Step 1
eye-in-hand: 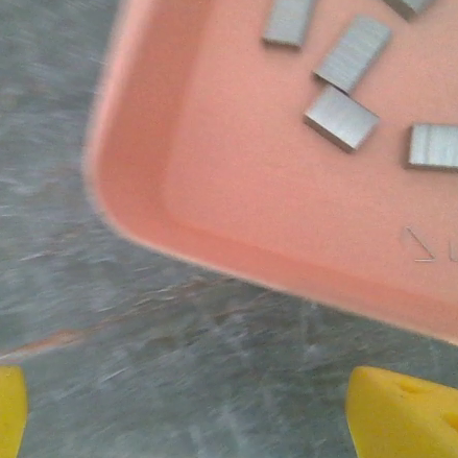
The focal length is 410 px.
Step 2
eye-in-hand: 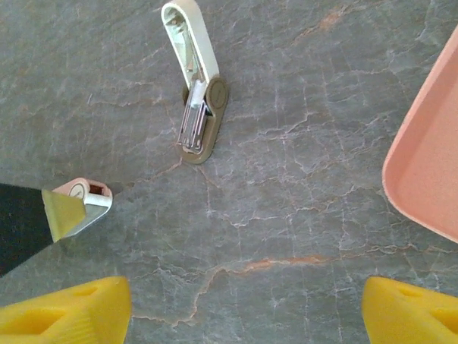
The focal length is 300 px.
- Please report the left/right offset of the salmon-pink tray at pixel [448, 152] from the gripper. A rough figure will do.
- 0.11 meters right or so.
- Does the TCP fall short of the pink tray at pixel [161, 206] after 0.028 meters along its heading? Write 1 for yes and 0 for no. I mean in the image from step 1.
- 1
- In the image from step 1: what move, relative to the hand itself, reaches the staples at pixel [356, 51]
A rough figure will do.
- 0.05 meters right, 0.07 meters up and 0.07 meters forward from the fingertips.
